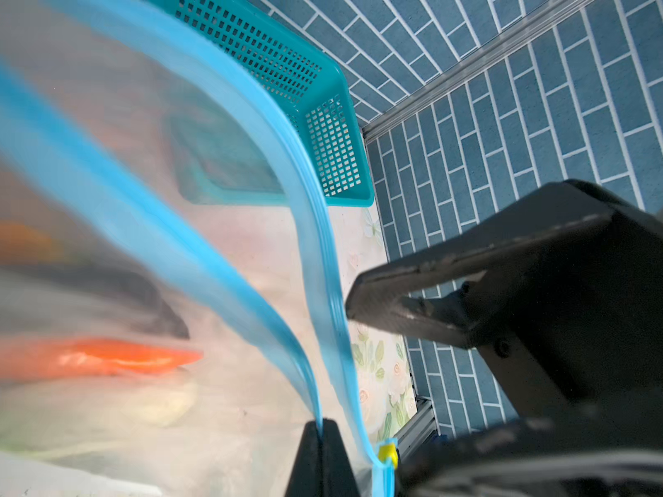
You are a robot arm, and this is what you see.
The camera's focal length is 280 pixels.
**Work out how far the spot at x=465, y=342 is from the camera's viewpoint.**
about 0.130 m

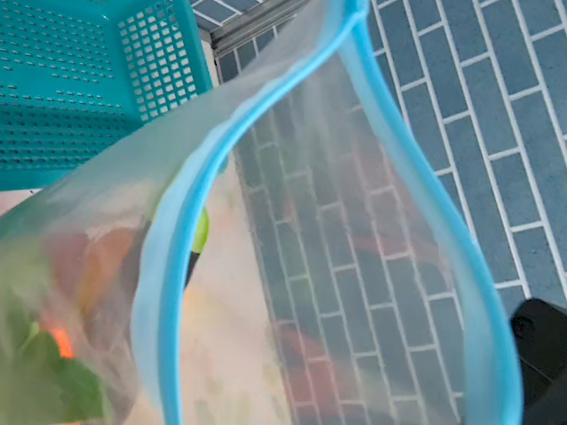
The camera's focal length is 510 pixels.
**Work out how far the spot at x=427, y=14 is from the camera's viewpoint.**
about 0.781 m

